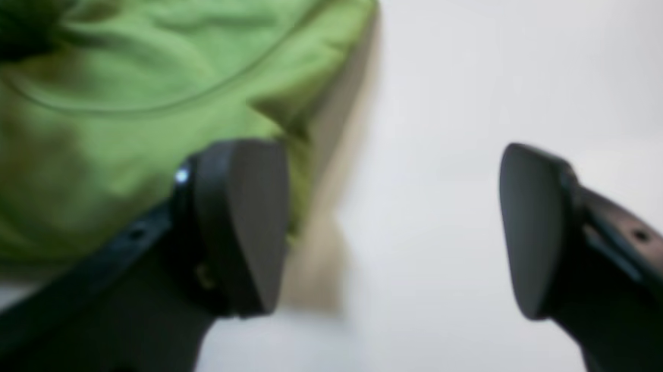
What is the depth value of the shirt seen at (118,104)?
1. 132.6 cm 2. 27.6 cm 3. 46.5 cm 4. 78.6 cm
2. 27.6 cm

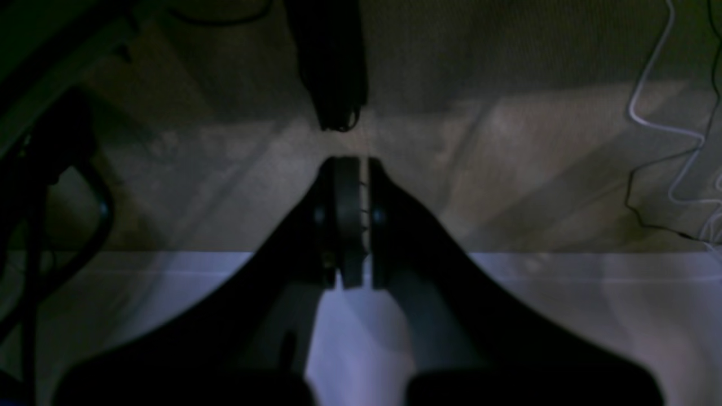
What is the depth value of pixel (713,316)?
1. 87.0 cm 2. 139.4 cm
1. 87.0 cm

